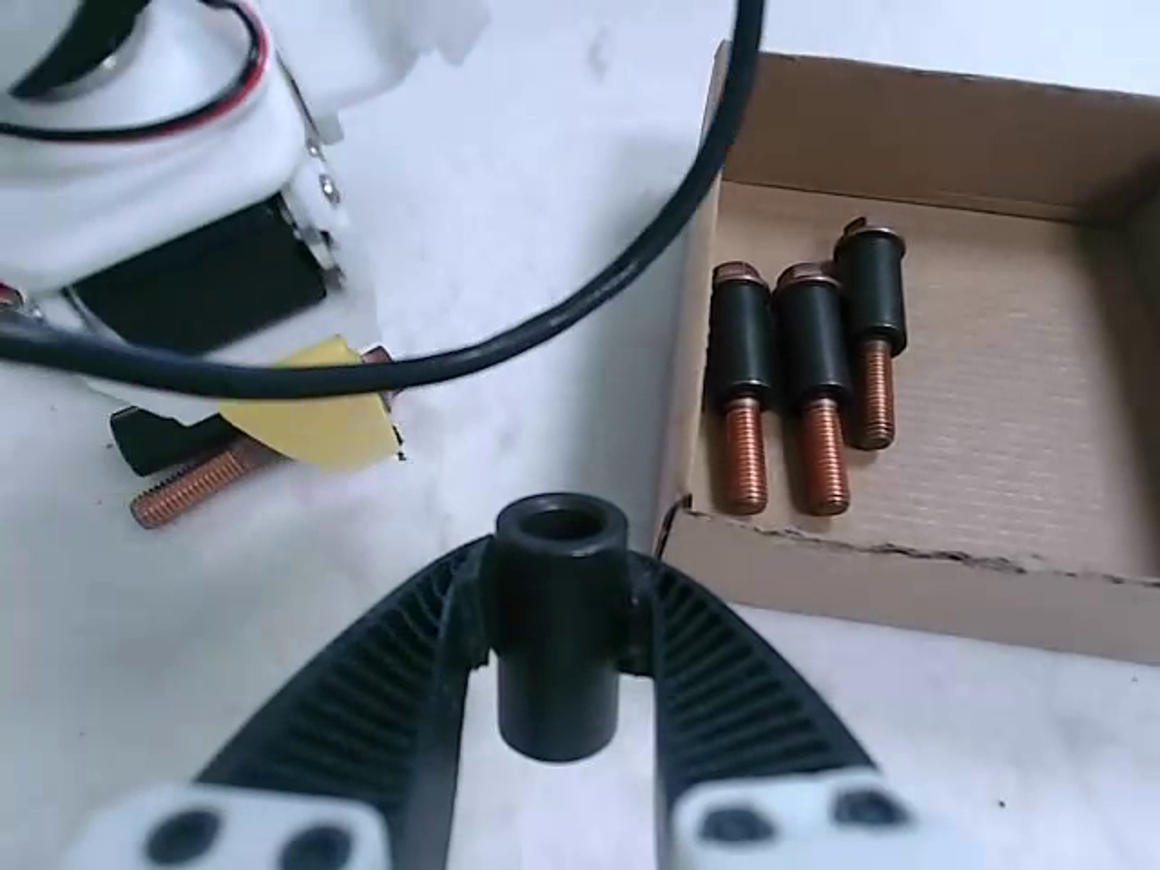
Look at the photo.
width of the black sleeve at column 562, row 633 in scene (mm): 21
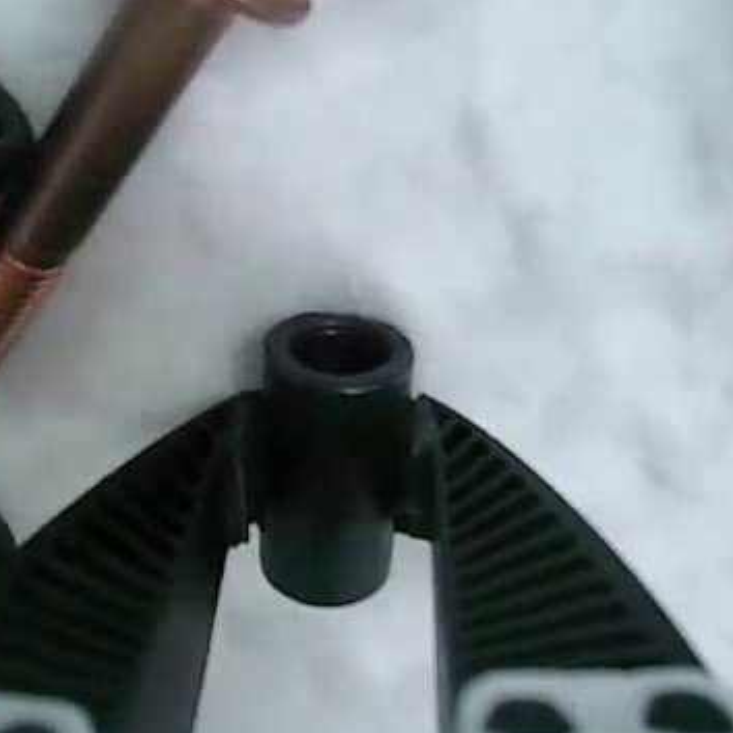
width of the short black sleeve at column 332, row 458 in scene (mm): 19
